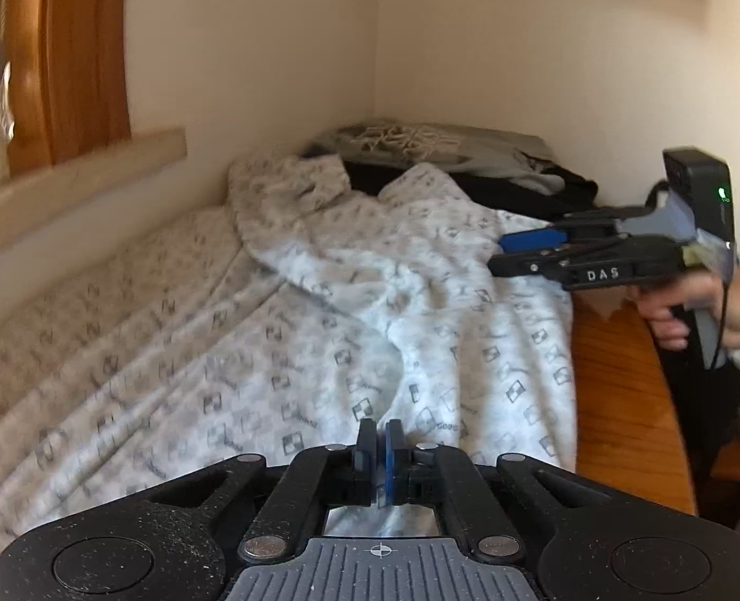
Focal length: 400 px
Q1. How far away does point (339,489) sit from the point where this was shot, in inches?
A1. I'd estimate 3.7 in.

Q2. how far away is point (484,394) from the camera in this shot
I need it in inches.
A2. Somewhere near 7.2 in.

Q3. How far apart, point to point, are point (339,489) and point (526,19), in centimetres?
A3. I get 79.3 cm.

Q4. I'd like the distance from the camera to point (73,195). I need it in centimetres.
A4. Depth: 20.9 cm.

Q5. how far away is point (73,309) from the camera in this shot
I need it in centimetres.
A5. 21.3 cm, roughly.

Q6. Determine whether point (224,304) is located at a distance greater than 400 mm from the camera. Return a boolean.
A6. false

